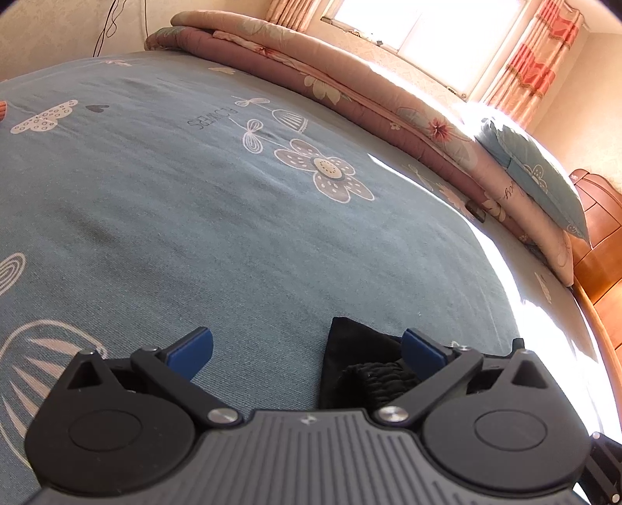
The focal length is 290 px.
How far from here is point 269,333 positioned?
213 mm

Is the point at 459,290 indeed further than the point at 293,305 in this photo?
Yes

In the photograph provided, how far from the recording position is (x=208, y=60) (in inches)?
30.86

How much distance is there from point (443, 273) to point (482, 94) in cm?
234.1

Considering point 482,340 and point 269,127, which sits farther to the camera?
point 269,127

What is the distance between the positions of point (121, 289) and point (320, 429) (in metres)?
0.186

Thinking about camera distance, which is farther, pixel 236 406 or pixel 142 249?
pixel 142 249

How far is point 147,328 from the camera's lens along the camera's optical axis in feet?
0.562

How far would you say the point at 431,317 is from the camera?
0.313 m

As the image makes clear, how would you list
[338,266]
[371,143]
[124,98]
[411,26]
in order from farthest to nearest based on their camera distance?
[411,26] > [371,143] > [124,98] > [338,266]

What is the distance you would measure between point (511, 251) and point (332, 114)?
680 mm

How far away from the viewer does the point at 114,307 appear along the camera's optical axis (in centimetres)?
16.8

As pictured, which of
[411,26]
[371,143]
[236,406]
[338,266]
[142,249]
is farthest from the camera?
[411,26]

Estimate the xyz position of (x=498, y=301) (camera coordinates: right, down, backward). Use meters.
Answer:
(0.352, 0.072, -0.448)

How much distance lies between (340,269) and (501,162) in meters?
0.865

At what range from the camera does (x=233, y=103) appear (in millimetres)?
514

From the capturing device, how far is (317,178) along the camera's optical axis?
1.412ft

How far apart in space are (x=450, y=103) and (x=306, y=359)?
256.3 centimetres

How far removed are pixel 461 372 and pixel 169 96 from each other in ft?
1.915

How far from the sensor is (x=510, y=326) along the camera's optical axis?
410 mm

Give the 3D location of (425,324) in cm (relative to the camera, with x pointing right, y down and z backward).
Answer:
(13.0, 6.9, -29.8)

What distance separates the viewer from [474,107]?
2.752ft

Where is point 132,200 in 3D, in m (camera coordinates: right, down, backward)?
(-0.167, -0.059, -0.236)
